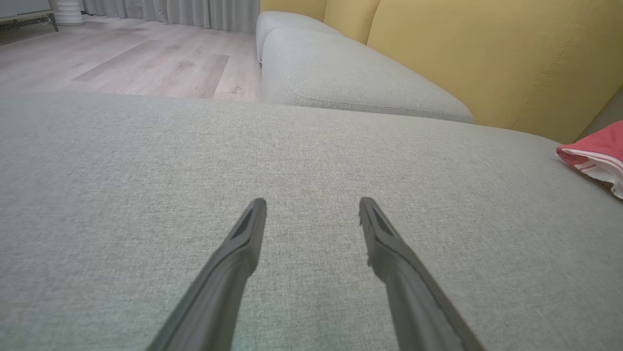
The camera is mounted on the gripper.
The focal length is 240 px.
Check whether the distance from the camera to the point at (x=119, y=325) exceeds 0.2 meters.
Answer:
Nope
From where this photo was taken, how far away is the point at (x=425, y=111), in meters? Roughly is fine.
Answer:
0.60
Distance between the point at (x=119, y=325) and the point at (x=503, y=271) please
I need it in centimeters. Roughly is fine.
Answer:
23
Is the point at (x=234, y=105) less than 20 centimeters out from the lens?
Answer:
Nope
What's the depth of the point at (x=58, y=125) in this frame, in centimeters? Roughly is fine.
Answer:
22
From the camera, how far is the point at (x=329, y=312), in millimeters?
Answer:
126
